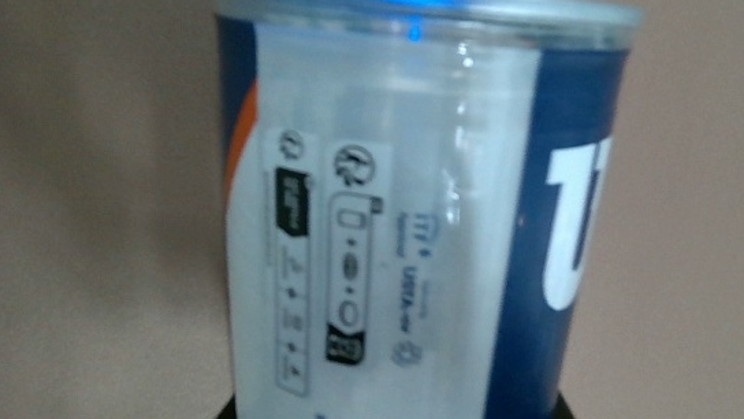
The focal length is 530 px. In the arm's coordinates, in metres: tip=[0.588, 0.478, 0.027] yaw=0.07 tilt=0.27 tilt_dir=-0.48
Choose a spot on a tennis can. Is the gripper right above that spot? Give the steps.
Tennis can: pixel (420, 264)
Where the gripper would land: (388, 350)
Error right in the image ≈ -0.005 m, ignoring height (the point only appears right of the landing spot because of the viewpoint)
Error up in the image ≈ 0.067 m
Image right, in the arm's axes = (cos(yaw), sin(yaw)) = (cos(0.07), sin(0.07)) = (0.998, 0.070)
Image up, in the arm's axes = (-sin(yaw), cos(yaw)) = (-0.070, 0.998)
Move = error right × image right + error up × image up = -0.005 × (0.998, 0.070) + 0.067 × (-0.070, 0.998) = (-0.010, 0.067) m
Goal = tip + move = (0.588, 0.478) + (-0.010, 0.067) = (0.578, 0.545) m
Length of the move = √((-0.010)² + 0.067²) = 0.068 m
Lined up (within 0.02 m)? 0.068 ≥ 0.02, so no
